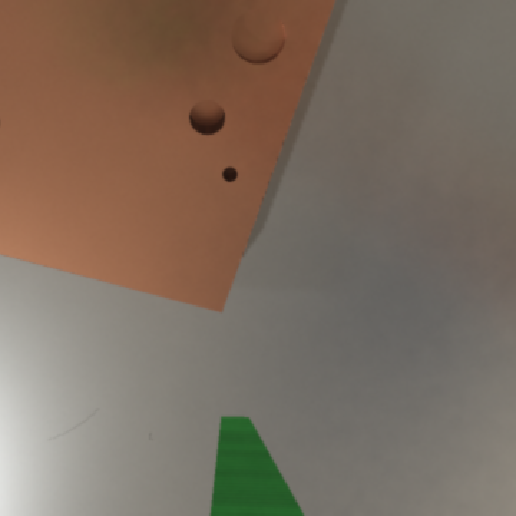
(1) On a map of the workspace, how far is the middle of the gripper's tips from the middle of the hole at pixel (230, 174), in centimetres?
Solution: 3.9 cm
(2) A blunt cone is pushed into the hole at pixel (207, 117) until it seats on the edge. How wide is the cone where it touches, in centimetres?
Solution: 1.2 cm
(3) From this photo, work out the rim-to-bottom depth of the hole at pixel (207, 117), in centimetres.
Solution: 1.1 cm
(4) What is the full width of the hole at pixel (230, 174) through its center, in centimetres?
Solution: 0.6 cm
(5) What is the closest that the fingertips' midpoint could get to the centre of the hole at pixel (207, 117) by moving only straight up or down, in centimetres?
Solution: 1.9 cm
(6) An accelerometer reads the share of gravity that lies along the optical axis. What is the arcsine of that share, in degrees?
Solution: 65°
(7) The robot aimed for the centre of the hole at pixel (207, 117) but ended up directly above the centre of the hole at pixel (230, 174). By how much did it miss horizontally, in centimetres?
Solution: 2.2 cm
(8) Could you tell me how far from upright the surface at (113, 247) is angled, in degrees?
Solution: 90°
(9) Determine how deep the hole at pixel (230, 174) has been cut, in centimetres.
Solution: 0.9 cm
